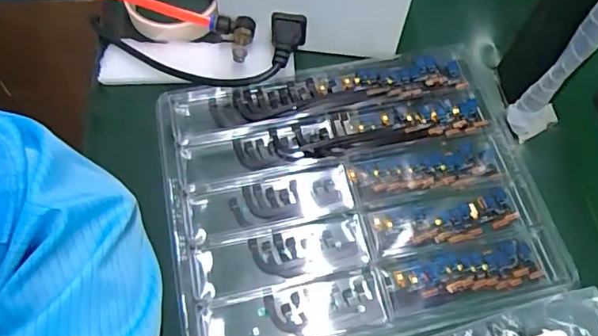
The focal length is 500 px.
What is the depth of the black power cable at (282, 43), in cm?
41.0
